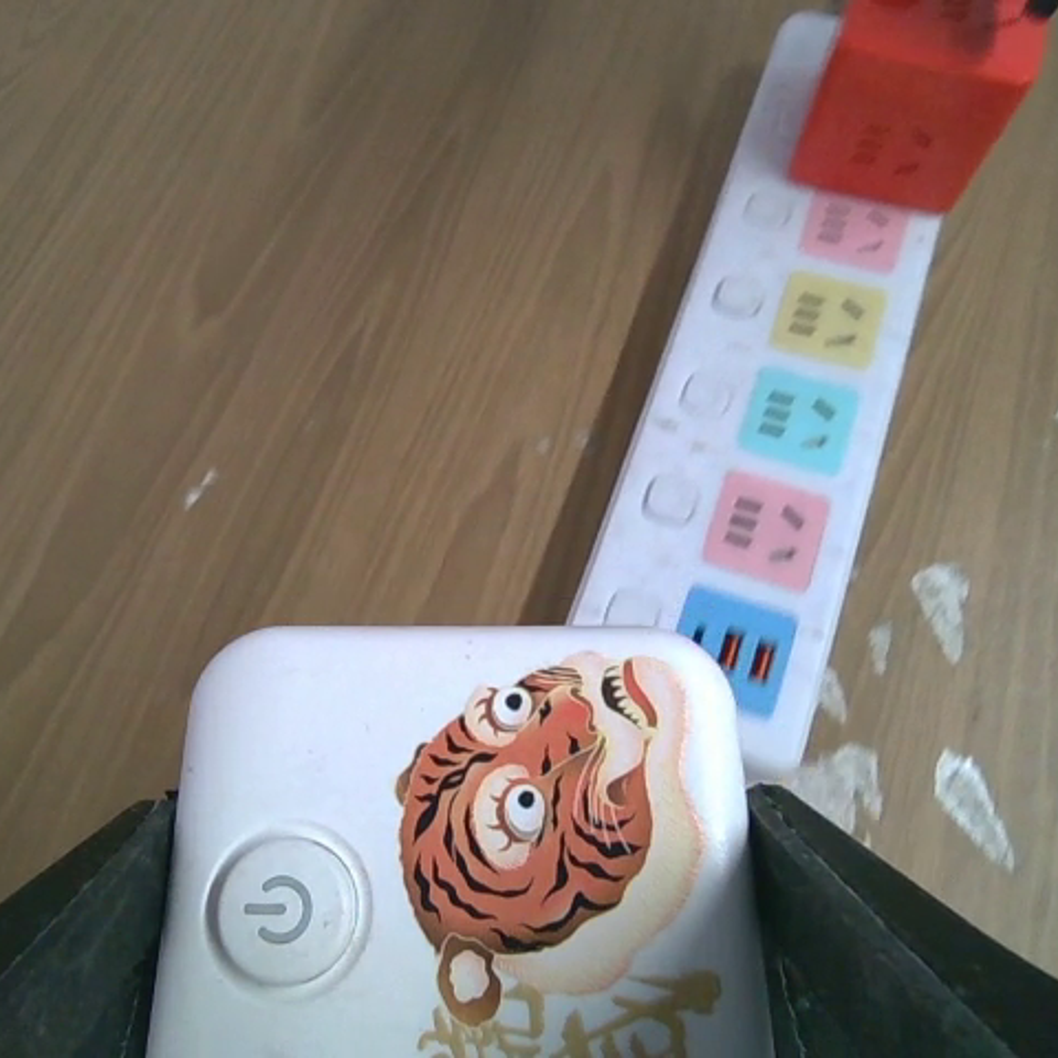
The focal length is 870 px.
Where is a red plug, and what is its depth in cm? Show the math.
Pixel: (929, 78)
Endpoints: (830, 62), (1006, 125)
Size in pixels = √((1006 − 830)² + (125 − 62)²) = 187 px
Physical size ≈ 5.9 cm
Depth = focal length × physical size / size in pixels = 870 × 5.9 / 187 = 27.4 cm
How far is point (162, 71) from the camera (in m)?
0.42
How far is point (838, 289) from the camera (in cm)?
30.4
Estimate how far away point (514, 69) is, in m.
0.40
